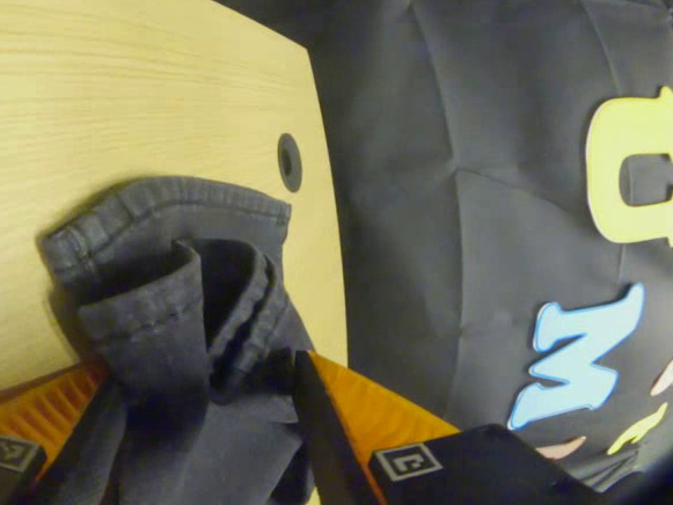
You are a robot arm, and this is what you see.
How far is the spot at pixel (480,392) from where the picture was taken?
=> 78.2 centimetres.
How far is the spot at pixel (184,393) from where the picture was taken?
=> 12.7 centimetres.
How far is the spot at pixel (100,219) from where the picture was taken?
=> 10.8 centimetres.
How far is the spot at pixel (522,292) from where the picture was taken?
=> 73.1 centimetres.
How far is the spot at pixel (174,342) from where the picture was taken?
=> 11.7 centimetres.
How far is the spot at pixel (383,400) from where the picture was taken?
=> 12.0 centimetres.
